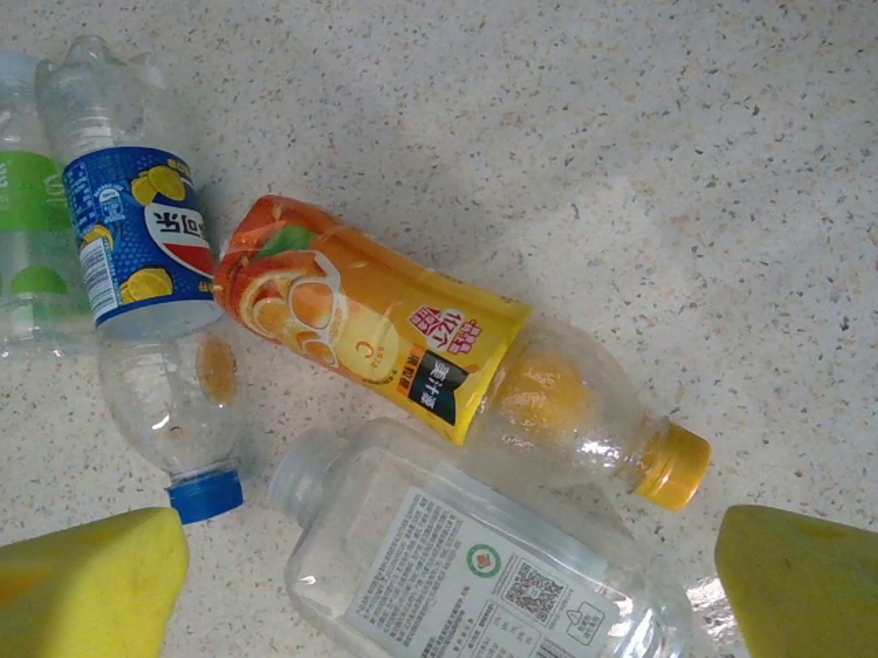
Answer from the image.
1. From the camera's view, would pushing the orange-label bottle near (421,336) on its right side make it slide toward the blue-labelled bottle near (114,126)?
Yes
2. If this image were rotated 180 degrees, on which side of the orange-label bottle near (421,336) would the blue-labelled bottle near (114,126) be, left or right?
Right
